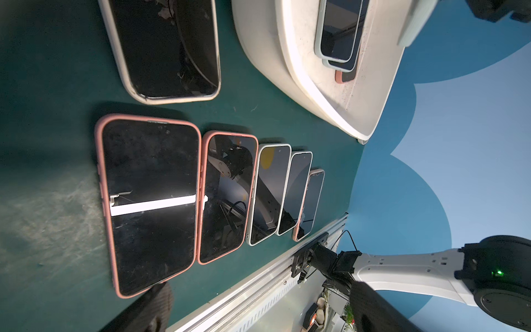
Q: What's the lateral misalignment of the top phone @ (148, 149) relative to the jaws? Give it in centimetres. Answer in JSON. Count right as positive.
A: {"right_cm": -8.8}
Q: What's the lateral misalignment of the pink-cased phone @ (109, 118) relative to the jaws? Give it in centimetres. Answer in JSON. Count right as positive.
A: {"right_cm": -9.9}
Q: If the end effector travels 10 cm straight along where it's pointed, does it stop short of the top phone @ (148, 149)? Answer in JSON.
A: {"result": false}
Q: What's the camera's distance to the pink-cased phone @ (109, 118)? Give it in centimetres. Answer in JSON.
A: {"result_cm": 12.1}
Q: Gripper vs the top phone @ (148, 149) in the camera picture: move up or move down to point straight at it? Answer in JSON.
A: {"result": "up"}
